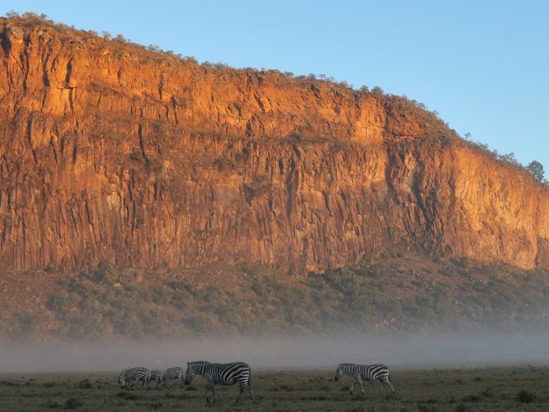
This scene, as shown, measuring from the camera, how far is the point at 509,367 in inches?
2706

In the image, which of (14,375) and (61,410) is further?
(14,375)

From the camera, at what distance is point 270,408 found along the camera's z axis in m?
25.8

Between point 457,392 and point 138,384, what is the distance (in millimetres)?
19688

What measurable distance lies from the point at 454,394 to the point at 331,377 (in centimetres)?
2157

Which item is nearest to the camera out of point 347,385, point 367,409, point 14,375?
point 367,409

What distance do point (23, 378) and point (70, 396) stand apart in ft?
85.0

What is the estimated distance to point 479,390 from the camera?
109ft

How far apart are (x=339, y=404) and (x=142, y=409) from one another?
6.54 metres

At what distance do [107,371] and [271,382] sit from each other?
125ft

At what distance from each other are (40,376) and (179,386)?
22.5 m

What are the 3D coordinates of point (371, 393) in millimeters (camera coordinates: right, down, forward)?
(3985, 7664, 32041)

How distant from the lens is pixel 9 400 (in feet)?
102

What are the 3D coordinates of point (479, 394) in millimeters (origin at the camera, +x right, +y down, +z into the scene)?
(7942, 7304, 30001)

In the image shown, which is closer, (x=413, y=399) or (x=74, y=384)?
(x=413, y=399)

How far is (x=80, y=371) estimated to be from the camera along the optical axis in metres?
77.1

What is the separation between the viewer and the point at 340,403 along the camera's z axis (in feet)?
90.0

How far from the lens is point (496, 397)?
94.1ft

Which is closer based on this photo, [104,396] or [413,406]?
[413,406]

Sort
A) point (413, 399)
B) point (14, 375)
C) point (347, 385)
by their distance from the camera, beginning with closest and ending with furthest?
1. point (413, 399)
2. point (347, 385)
3. point (14, 375)

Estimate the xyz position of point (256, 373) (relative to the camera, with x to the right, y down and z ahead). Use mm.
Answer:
(-1319, 12886, 61149)

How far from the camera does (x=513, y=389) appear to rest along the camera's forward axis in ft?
110

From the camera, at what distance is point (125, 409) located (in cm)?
2630
